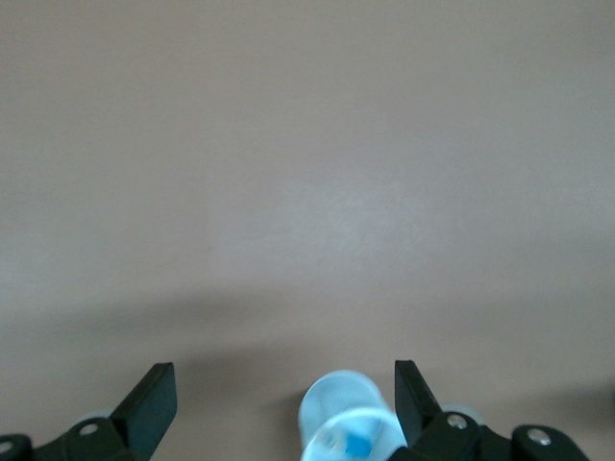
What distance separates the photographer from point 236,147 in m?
0.36

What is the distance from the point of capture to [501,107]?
387 millimetres

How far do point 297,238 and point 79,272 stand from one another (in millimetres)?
206

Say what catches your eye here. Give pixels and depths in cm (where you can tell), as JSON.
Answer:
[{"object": "blue marker", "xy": [356, 447], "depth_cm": 33.5}, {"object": "cup", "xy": [348, 423]}]

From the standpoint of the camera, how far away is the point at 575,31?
39.9 cm

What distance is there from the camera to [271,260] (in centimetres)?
35.8

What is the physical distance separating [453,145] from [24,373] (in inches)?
18.22

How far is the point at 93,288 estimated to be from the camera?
0.34m

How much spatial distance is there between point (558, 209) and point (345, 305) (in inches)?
9.68

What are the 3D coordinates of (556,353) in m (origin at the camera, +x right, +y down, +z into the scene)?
(0.251, 0.124, 0.374)

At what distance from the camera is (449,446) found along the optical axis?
0.306 feet

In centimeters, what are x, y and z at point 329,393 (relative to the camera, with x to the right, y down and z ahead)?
(1.7, 14.5, 33.4)

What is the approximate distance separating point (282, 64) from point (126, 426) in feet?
1.13

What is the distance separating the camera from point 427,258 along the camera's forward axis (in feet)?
1.22

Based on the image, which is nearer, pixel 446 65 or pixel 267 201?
pixel 267 201

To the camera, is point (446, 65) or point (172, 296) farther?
point (446, 65)

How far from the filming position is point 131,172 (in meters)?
0.35

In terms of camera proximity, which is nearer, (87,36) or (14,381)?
(14,381)
